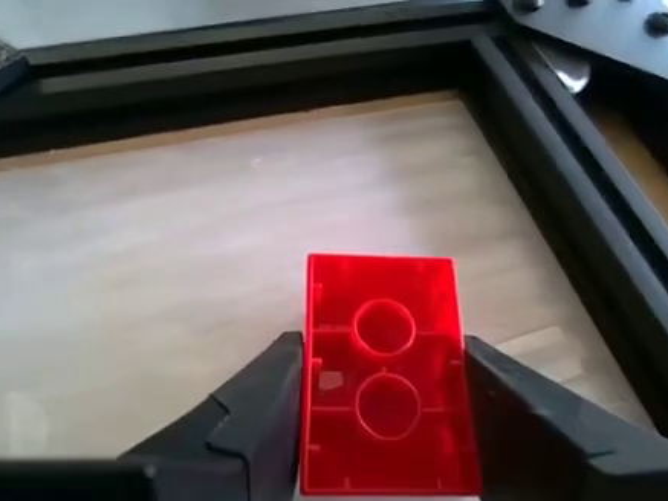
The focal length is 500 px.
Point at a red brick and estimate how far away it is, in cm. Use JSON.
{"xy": [381, 374], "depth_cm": 9.6}
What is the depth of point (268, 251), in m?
0.132
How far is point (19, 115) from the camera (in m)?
0.141
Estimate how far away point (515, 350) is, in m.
0.123
